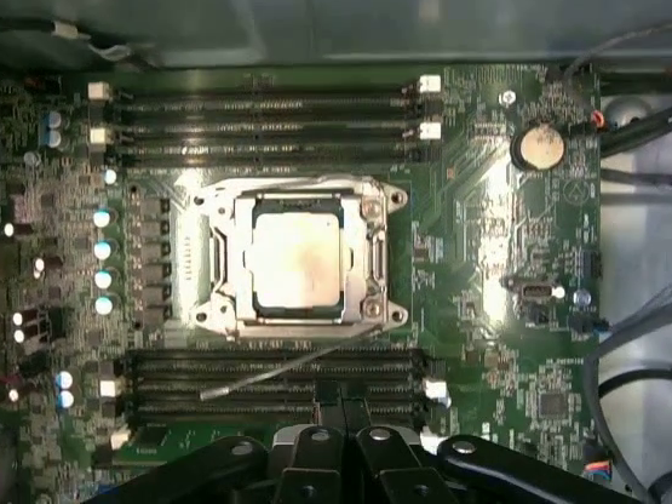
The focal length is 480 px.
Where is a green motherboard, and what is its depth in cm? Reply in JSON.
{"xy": [96, 164], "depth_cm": 21.3}
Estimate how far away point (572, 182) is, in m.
0.225
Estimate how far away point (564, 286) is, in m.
0.227
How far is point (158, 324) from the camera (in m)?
0.231
